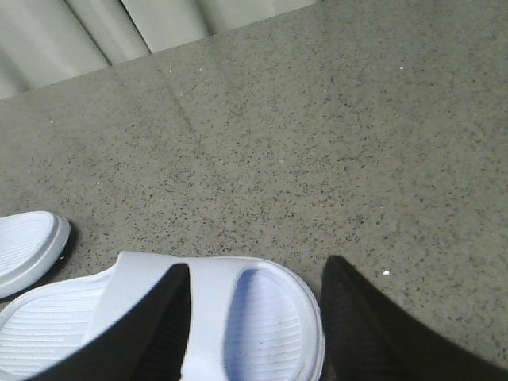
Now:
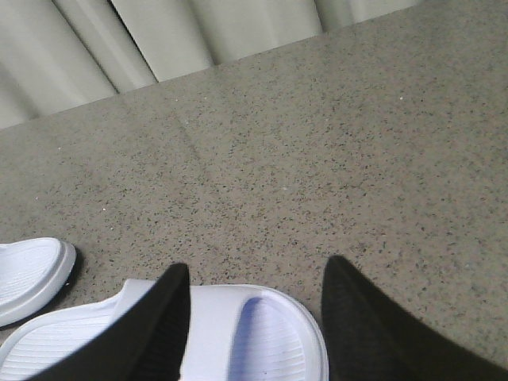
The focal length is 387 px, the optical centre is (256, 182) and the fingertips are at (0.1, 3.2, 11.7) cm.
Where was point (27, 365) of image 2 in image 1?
[22, 337]
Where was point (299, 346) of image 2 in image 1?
[295, 316]
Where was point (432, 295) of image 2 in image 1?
[430, 266]
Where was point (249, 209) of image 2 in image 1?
[245, 182]
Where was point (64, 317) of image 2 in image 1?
[59, 290]
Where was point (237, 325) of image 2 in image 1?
[233, 296]
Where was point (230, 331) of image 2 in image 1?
[226, 303]
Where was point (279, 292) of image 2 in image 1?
[276, 264]
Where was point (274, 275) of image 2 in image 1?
[270, 248]
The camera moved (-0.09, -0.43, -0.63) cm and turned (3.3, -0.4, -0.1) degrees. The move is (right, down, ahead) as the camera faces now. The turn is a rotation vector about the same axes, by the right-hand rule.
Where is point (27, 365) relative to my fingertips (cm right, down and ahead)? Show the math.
Same point in image 1: (22, 337)
Lens distortion: small
With the camera's turn undone = (22, 337) rotated by (-3.3, 0.4, 0.1) degrees = (20, 362)
Disparity in x = 20 - 27 = -7 px, too small to triangulate
Depth: about 27.6 cm
Right of the camera: about -16.2 cm
Down from the camera: about 12.9 cm
Offset = (right, down, depth) - fingertips = (-16.2, 12.9, 27.6) - (0.1, 3.2, 11.7) = (-16.3, 9.7, 15.9) cm
Would closing now pinch that exact spot? no
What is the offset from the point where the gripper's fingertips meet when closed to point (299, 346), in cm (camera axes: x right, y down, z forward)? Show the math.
Same point in image 1: (295, 316)
Lens distortion: small
With the camera's turn undone = (295, 316) rotated by (-3.3, 0.4, 0.1) degrees = (298, 342)
Disparity in y = 342 - 346 = -4 px, too small to triangulate
Depth: about 22.2 cm
Right of the camera = (x - centre x) * depth / focal length = (299 - 256) * 22.2 / 387 = 2.5 cm
Down from the camera = (y - centre y) * depth / focal length = (346 - 182) * 22.2 / 387 = 9.4 cm
Offset = (right, down, depth) - fingertips = (2.5, 9.4, 22.2) - (0.1, 3.2, 11.7) = (2.4, 6.2, 10.5) cm
Would closing now pinch that exact spot? no
